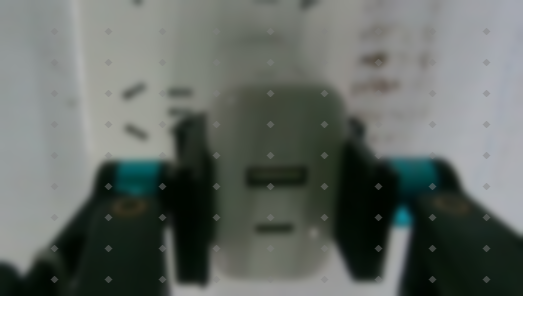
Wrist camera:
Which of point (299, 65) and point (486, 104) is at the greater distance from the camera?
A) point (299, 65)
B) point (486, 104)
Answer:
B
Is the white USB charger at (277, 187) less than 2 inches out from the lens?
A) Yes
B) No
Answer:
B
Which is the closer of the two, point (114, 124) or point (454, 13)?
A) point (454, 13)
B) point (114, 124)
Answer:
B
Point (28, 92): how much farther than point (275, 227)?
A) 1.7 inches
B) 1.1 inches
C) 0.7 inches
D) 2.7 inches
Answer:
A
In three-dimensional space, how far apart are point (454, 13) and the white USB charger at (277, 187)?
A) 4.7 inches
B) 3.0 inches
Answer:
A
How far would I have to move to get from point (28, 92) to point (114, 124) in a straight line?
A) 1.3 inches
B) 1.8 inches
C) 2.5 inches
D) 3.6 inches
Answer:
B
